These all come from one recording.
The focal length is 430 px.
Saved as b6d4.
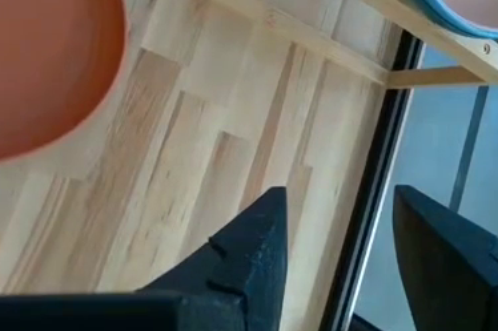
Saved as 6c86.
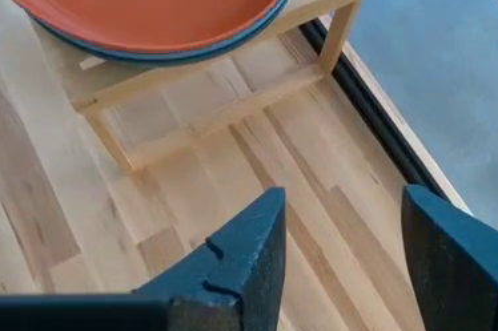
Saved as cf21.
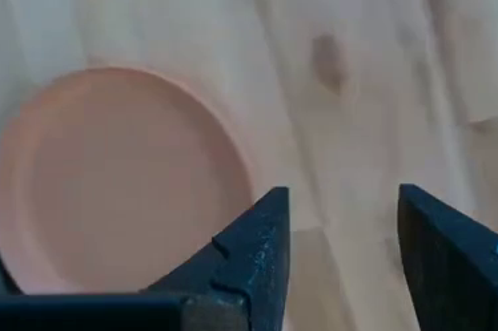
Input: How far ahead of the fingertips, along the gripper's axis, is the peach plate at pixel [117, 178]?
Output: ~16.8cm
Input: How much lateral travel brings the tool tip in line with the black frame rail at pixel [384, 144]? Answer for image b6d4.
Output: right by 8.1cm
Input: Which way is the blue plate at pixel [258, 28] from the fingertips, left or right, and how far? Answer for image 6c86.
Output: left by 4.2cm
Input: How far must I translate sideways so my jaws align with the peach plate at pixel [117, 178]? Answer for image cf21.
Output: left by 13.9cm
